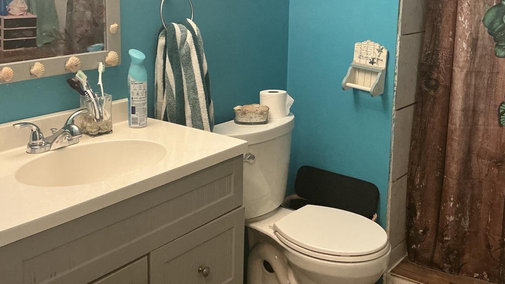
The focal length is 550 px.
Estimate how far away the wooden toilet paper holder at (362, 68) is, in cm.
229.8
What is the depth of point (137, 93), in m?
1.694
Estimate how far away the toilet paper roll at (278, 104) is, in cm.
234.5
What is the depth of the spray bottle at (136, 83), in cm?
172.3
